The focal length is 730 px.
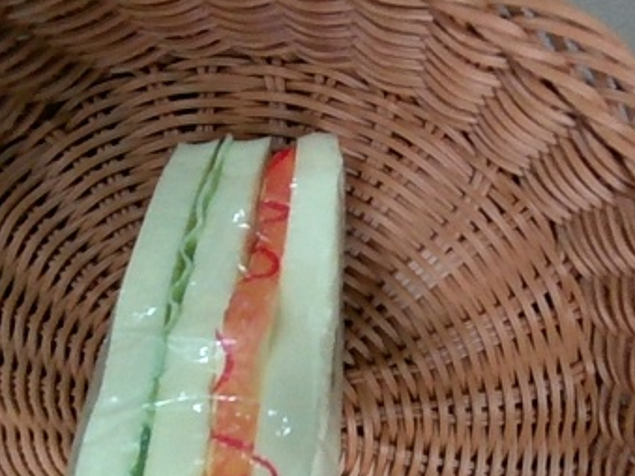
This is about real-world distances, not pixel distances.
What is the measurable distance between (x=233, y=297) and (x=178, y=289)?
0.045 feet

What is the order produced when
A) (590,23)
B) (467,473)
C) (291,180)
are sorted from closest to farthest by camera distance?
(590,23) → (291,180) → (467,473)

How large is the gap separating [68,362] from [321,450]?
11.1 cm

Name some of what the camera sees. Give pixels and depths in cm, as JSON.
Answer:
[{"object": "sandwich", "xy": [210, 415], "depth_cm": 15.1}]

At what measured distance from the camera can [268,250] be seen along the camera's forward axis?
0.172m

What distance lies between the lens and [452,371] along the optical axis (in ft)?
0.717

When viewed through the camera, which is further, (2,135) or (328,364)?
(2,135)

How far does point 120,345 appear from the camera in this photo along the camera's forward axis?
0.533ft

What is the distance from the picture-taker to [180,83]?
210 mm

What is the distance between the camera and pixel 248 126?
212 millimetres

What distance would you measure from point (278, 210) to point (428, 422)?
8.9 cm

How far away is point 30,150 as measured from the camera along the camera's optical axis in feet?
0.727

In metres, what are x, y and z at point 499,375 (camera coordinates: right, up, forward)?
(0.055, -0.042, 0.216)

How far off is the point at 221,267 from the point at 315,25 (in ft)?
0.219

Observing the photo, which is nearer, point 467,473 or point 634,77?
point 634,77

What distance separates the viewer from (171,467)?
0.481 ft

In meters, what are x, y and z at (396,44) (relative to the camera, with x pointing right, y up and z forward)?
(0.020, 0.049, 0.182)

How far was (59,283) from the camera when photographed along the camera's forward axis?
0.230 metres
